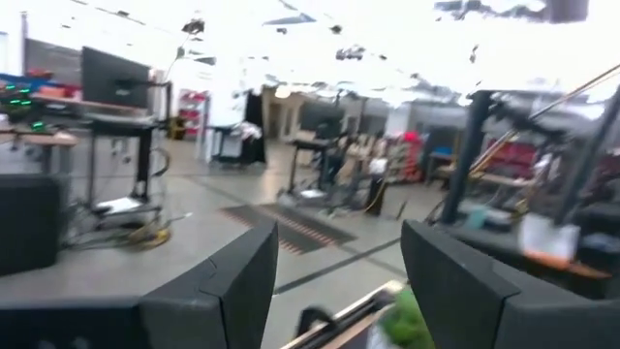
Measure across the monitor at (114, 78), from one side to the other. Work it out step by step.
Actual span ≈ 39.4 cm
Edge pixels: (111, 103), (117, 56)
Span in the image = √((117 − 111)² + (103 − 56)²) = 47 px
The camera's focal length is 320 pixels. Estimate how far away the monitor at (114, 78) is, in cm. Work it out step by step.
Distance from the camera = focal length × actual span ÷ span in the image = 320 × 39.4 ÷ 47 = 268.3 cm
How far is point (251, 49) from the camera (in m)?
5.18
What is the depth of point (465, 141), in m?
0.87
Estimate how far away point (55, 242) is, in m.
2.00
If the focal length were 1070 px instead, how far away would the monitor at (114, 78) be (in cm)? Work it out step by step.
Distance from the camera = focal length × actual span ÷ span in the image = 1070 × 39.4 ÷ 47 = 897.0 cm
